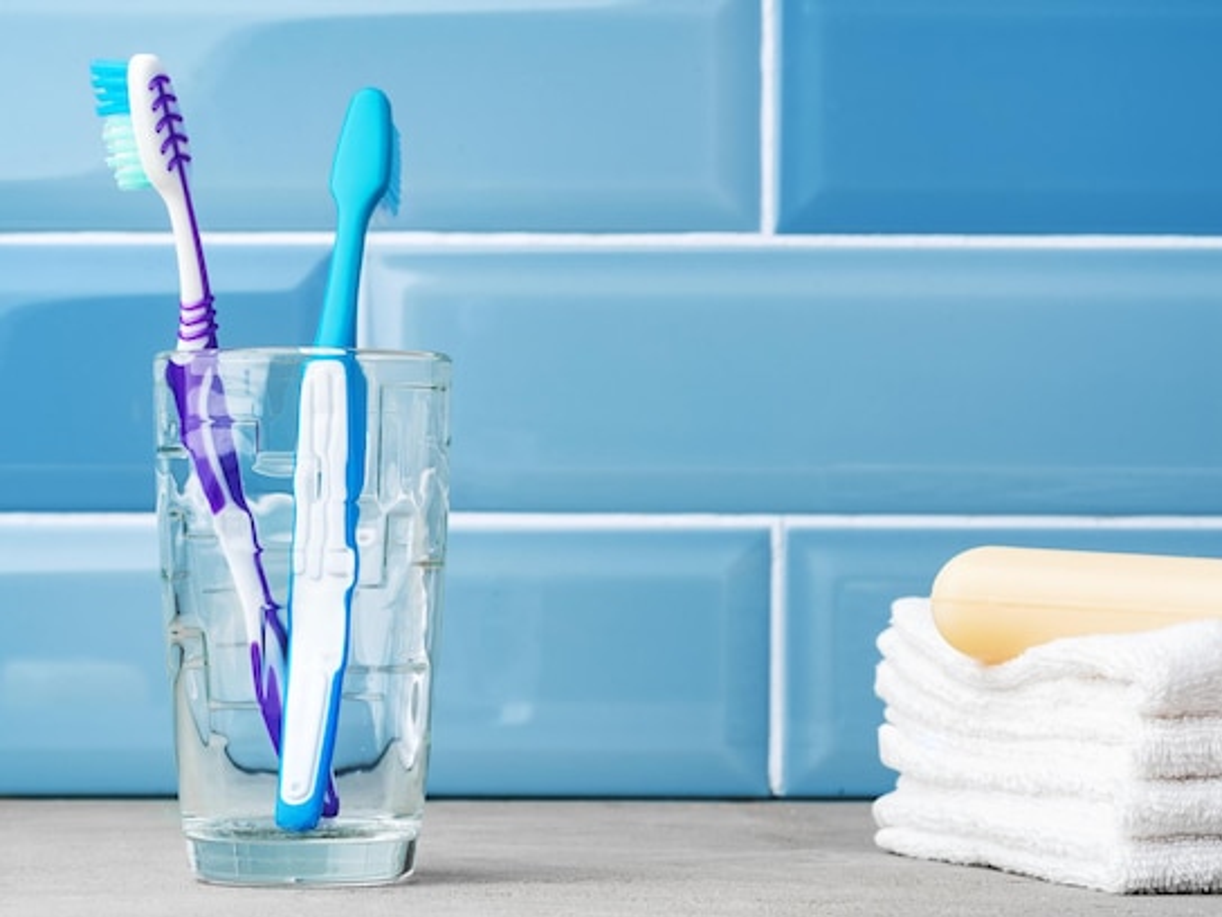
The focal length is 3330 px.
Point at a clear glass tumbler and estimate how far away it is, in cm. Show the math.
Pixel: (259, 583)
Edges: (299, 349), (299, 884)
Apparent size = 884 - 349 = 535 px
Physical size ≈ 12.7 cm
Distance = focal length × physical size / apparent size = 3330 × 12.7 / 535 = 79.0 cm
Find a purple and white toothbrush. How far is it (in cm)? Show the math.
Pixel: (194, 371)
Edges: (126, 61), (329, 803)
Apparent size = √((329 - 126)² + (803 - 61)²) = 769 px
Physical size ≈ 18.6 cm
Distance = focal length × physical size / apparent size = 3330 × 18.6 / 769 = 80.5 cm
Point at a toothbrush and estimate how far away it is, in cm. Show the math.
Pixel: (329, 473)
Edges: (295, 830), (369, 88)
Apparent size = √((369 - 295)² + (830 - 88)²) = 746 px
Physical size ≈ 17.5 cm
Distance = focal length × physical size / apparent size = 3330 × 17.5 / 746 = 78.1 cm
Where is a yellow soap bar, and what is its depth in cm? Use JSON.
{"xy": [1099, 596], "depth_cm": 83.8}
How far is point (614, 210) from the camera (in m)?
1.058
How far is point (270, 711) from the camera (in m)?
0.785
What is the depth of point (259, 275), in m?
1.052
